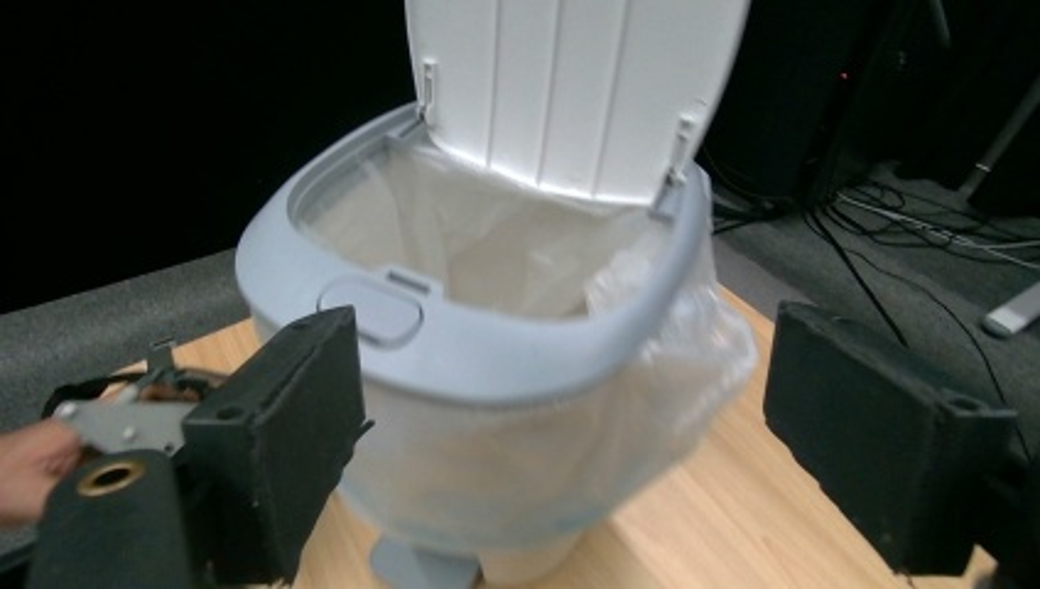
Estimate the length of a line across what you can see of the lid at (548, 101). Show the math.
Physical span ≈ 15.6 cm
Edges: (420, 101), (717, 101)
Apparent span = 717 - 420 = 297 px
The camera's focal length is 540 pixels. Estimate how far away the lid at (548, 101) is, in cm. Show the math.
Depth = focal length * physical span / apparent span = 540 * 15.6 / 297 = 28.4 cm
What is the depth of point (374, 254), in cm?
28.1
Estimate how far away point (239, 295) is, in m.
1.421
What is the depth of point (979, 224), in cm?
172.9
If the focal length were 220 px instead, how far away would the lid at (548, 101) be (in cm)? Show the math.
Depth = focal length * physical span / apparent span = 220 * 15.6 / 297 = 11.6 cm
